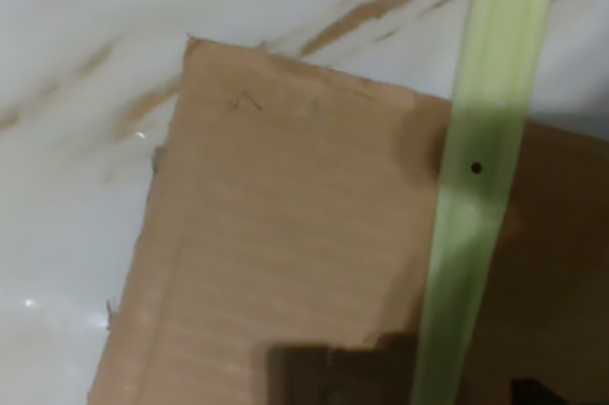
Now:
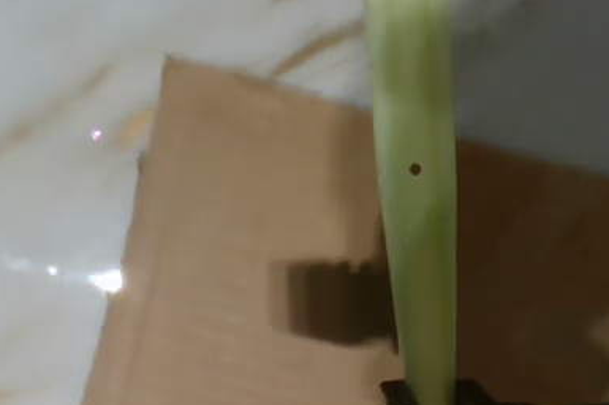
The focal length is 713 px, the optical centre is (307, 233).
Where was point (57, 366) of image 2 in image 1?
[38, 401]
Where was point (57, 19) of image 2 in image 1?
out of view
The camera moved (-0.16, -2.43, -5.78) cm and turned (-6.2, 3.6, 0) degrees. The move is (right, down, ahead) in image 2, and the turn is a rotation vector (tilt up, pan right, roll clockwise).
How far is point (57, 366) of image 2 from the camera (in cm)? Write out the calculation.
Same point in image 1: (38, 401)
Lens distortion: small
With the camera's turn undone = (38, 401) rotated by (6.2, -3.6, 0) degrees = (-9, 325)
Parallax in x = -9 - 57 = -66 px
Pixels from centre = -9 - 307 = -316 px
Depth = (focal length · move right - pixels from centre · move ahead) / parallax = (713 · (-0.16) - (-316) · (-5.78)) / (-66) = (-114.08 - 1826.48) / (-66) = -1940.56 / (-66) = 29.4 cm
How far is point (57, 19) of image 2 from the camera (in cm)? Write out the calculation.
Same point in image 1: out of view, so can't triangulate
Estimated depth ≈ 28.4 cm
